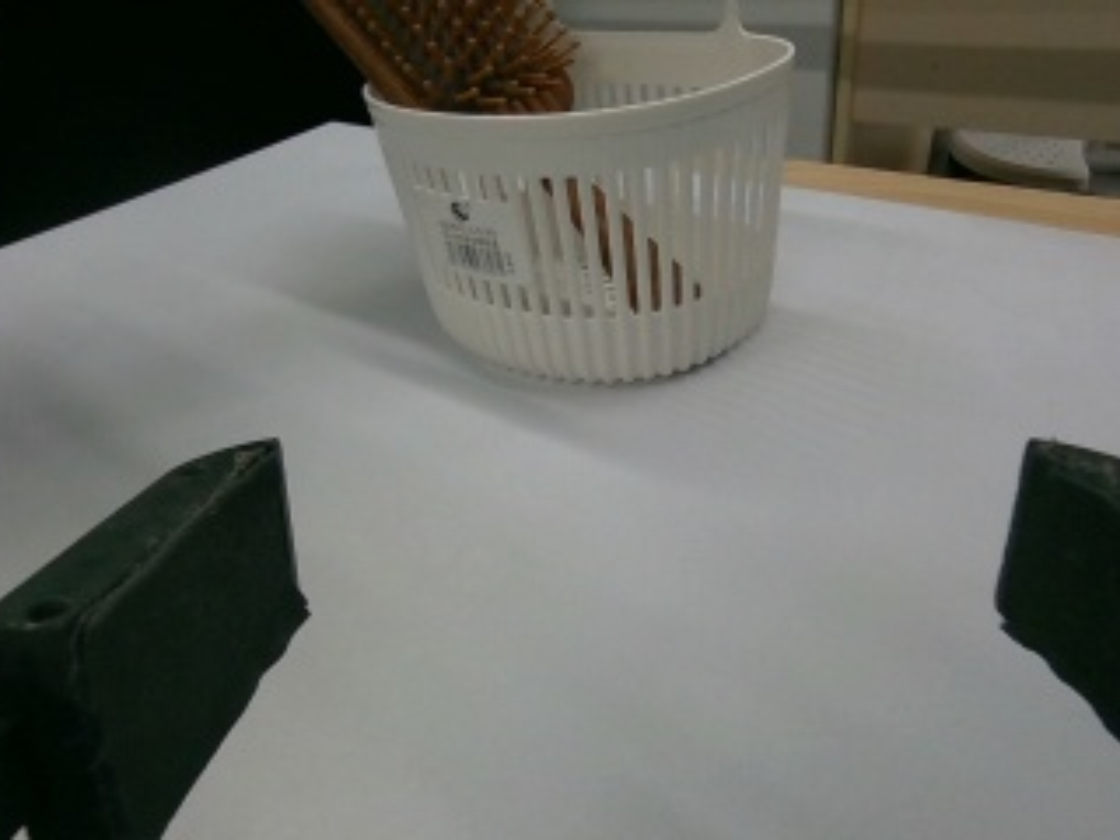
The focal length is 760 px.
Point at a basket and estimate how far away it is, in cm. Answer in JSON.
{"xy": [589, 215], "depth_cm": 24.1}
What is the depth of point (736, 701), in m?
0.18
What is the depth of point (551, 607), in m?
0.21
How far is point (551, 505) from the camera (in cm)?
23.9
